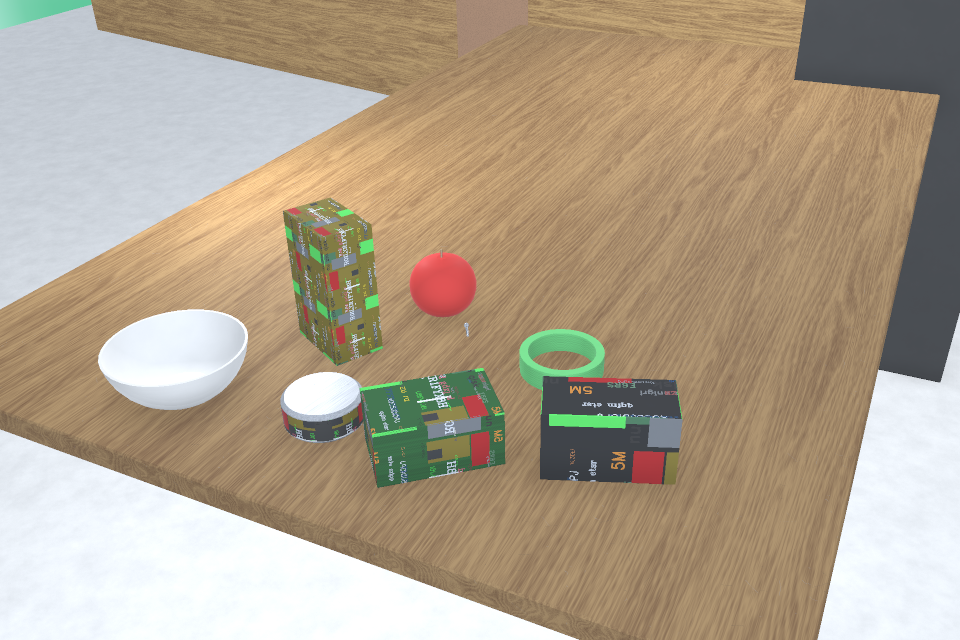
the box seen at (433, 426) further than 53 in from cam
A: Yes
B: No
B
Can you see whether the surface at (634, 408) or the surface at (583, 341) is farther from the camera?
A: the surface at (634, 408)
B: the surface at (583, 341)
B
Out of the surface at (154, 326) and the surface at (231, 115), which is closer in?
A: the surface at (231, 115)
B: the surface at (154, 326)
B
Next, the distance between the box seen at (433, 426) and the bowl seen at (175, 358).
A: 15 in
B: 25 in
A
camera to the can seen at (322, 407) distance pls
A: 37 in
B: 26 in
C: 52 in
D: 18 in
A
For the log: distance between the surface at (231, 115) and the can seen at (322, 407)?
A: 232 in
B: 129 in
B
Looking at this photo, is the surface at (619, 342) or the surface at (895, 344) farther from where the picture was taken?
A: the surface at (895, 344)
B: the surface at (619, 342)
A
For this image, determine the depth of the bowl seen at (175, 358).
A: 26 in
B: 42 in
B
